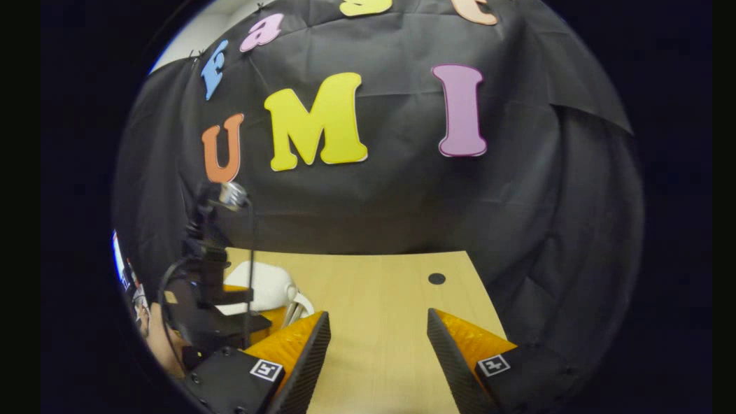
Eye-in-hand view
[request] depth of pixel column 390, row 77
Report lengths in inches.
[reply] 22.6 in
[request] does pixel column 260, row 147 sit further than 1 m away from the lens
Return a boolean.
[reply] False
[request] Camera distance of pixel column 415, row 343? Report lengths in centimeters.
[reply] 43.1 cm
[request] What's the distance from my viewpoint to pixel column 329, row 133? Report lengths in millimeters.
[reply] 666 mm
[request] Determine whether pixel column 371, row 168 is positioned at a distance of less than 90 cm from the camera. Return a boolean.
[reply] True
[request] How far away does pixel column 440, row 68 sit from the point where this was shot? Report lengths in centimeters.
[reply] 53.7 cm
